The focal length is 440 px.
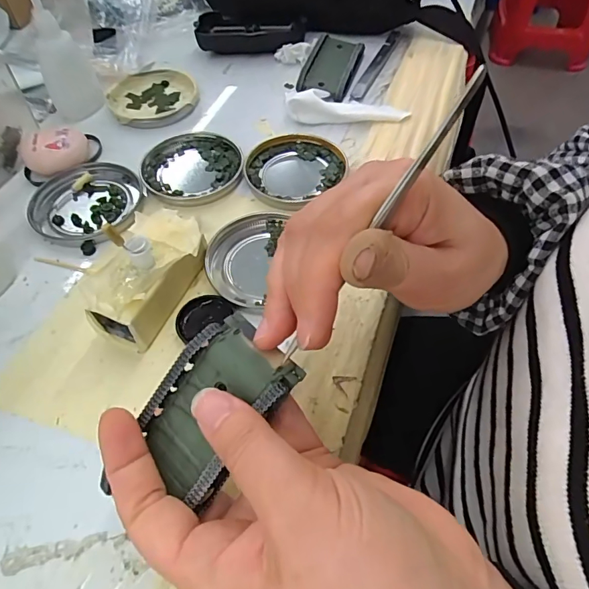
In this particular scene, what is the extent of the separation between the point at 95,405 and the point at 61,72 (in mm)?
287

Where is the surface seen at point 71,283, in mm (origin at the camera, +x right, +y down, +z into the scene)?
(-146, -8, 289)

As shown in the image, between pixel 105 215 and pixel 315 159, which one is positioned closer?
pixel 105 215

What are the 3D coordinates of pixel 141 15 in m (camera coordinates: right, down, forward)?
(-0.169, -0.307, 0.475)

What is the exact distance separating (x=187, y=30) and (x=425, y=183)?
0.429 meters

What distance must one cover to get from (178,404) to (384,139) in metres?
0.278

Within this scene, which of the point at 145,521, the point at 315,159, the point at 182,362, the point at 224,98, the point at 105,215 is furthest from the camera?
the point at 224,98

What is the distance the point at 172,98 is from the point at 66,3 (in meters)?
0.255

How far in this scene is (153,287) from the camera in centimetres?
24.8

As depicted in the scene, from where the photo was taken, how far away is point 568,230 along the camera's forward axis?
20.4cm

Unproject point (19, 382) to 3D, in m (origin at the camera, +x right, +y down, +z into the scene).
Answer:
(-0.156, 0.050, 0.252)

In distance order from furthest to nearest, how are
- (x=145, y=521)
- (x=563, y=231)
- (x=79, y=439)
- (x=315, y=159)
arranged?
(x=315, y=159) → (x=79, y=439) → (x=563, y=231) → (x=145, y=521)

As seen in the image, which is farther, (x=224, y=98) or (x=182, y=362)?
(x=224, y=98)

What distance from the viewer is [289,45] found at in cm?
43.0

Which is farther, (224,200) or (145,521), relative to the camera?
(224,200)

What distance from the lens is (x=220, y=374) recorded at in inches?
7.11

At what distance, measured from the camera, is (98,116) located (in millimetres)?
386

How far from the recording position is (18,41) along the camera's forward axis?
0.463m

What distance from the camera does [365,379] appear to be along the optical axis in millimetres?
248

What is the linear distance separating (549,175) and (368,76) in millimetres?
268

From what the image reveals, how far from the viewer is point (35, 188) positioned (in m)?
0.341

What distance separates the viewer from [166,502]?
0.551ft

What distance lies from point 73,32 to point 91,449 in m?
0.537
